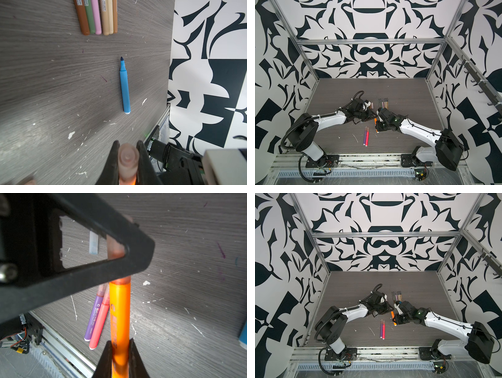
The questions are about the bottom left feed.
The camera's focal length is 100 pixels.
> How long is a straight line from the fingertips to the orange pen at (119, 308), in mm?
Something like 44mm.
